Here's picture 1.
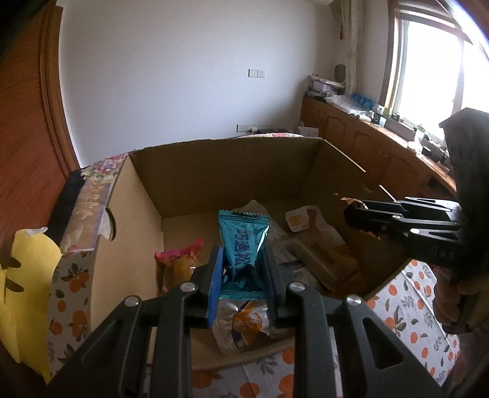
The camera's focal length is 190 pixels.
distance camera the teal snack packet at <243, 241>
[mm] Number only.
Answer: 122
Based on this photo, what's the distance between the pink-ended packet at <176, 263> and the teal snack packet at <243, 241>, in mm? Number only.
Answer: 117
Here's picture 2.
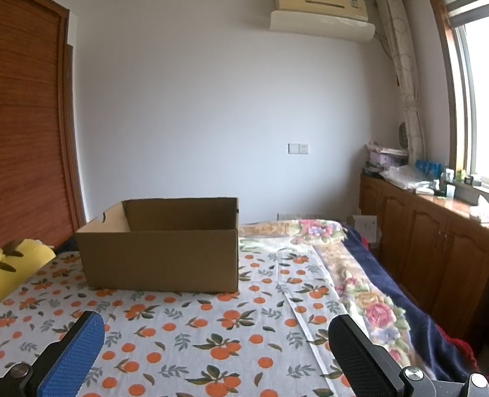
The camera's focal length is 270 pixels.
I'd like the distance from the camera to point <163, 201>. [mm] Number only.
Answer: 652
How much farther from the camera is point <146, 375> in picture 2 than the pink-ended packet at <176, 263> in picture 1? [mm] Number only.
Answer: 67
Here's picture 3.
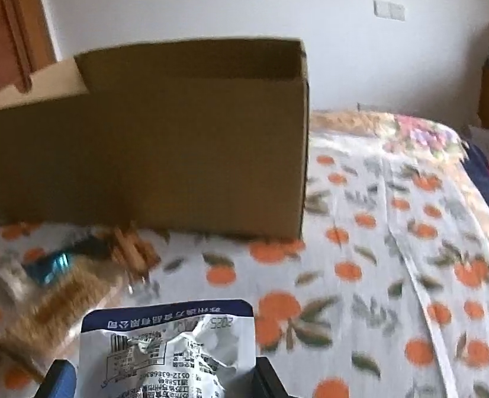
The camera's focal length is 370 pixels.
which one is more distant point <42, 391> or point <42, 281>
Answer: point <42, 281>
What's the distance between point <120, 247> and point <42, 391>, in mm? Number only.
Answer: 174
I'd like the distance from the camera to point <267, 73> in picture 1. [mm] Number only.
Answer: 1531
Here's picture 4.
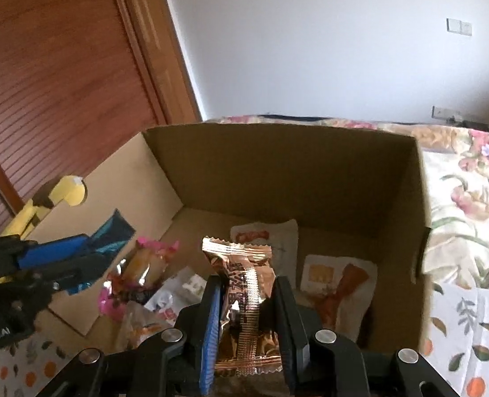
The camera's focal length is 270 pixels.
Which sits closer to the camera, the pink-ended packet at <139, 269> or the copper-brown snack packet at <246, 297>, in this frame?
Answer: copper-brown snack packet
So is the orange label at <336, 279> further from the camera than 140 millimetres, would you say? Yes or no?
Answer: yes
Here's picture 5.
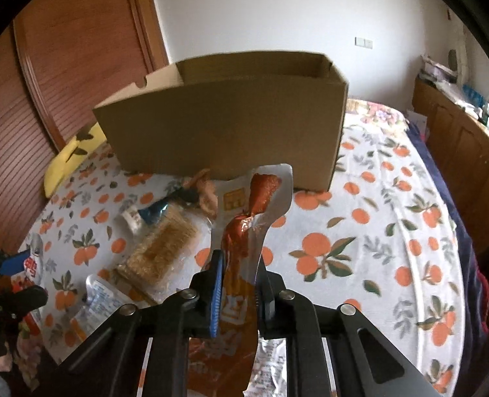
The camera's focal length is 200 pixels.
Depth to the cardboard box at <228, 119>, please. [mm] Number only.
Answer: 171
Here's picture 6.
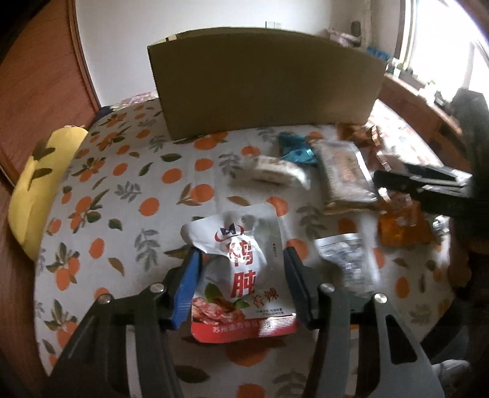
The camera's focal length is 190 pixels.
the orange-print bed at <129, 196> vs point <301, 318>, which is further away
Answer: orange-print bed at <129, 196>
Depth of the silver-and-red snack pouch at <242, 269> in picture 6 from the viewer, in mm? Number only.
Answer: 106
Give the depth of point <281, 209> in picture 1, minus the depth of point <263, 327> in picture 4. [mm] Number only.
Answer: 218
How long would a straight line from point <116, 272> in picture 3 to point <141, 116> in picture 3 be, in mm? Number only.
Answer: 105
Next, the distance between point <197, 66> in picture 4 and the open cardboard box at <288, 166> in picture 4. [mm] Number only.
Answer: 2005
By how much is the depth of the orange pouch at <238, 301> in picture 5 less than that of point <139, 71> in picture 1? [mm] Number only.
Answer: 1046
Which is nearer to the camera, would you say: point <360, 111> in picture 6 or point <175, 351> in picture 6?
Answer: point <175, 351> in picture 6
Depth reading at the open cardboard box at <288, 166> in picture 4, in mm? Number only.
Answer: 258
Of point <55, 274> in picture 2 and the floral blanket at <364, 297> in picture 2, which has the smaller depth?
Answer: point <55, 274> in picture 2
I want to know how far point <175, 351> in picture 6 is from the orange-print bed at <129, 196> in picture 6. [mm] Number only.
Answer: 145
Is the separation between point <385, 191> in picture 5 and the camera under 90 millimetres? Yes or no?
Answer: no
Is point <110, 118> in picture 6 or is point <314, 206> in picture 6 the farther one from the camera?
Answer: point <110, 118> in picture 6
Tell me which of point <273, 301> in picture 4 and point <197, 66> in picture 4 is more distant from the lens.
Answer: point <197, 66> in picture 4
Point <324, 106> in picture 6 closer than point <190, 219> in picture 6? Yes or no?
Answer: no
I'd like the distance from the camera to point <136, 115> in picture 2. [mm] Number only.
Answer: 2097
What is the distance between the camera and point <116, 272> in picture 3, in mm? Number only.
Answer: 220
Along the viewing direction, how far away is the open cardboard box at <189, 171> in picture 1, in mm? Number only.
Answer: 250
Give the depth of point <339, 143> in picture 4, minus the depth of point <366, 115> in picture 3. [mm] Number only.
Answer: -1008
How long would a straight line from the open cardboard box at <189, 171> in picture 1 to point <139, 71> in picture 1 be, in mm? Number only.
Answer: 1637
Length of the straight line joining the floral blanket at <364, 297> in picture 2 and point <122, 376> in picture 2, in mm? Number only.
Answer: 833
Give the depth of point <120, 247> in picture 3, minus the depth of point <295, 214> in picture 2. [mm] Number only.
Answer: -2084
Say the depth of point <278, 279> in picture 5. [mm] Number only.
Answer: 91
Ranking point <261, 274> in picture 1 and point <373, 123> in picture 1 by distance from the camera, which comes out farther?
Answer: point <373, 123> in picture 1
